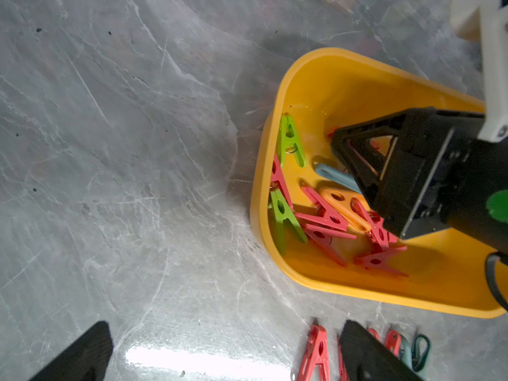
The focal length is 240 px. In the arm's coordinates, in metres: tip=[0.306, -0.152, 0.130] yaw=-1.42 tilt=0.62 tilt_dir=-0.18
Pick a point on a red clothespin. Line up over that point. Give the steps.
Red clothespin: pixel (316, 357)
Where the gripper would land: (201, 275)
Offset right in the picture ≈ 0.104 m
Offset up in the picture ≈ -0.072 m
Picture right, in the arm's axes = (cos(yaw), sin(yaw)) = (cos(-1.42), sin(-1.42)) = (0.150, -0.989)
Picture up, in the arm's axes = (-sin(yaw), cos(yaw)) = (0.989, 0.150)
Move = offset right × picture right + offset up × picture up = 0.104 × (0.150, -0.989) + (-0.072) × (0.989, 0.150) = (-0.056, -0.114) m
New position = tip + move = (0.306, -0.152) + (-0.056, -0.114) = (0.250, -0.266) m
Length of the move = √((-0.056)² + (-0.114)²) = 0.127 m
Lined up to begin with (within 0.02 m)? 0.127 ≥ 0.02, so no
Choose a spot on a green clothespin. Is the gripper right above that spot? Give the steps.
Green clothespin: pixel (288, 140)
Where the gripper would land: (201, 275)
Offset right in the picture ≈ 0.079 m
Offset up in the picture ≈ 0.114 m
Picture right, in the arm's axes = (cos(yaw), sin(yaw)) = (cos(-1.42), sin(-1.42)) = (0.150, -0.989)
Picture up, in the arm's axes = (-sin(yaw), cos(yaw)) = (0.989, 0.150)
Move = offset right × picture right + offset up × picture up = 0.079 × (0.150, -0.989) + 0.114 × (0.989, 0.150) = (0.125, -0.061) m
New position = tip + move = (0.306, -0.152) + (0.125, -0.061) = (0.431, -0.213) m
Length of the move = √(0.125² + (-0.061)²) = 0.139 m
Lined up (within 0.02 m)? 0.139 ≥ 0.02, so no
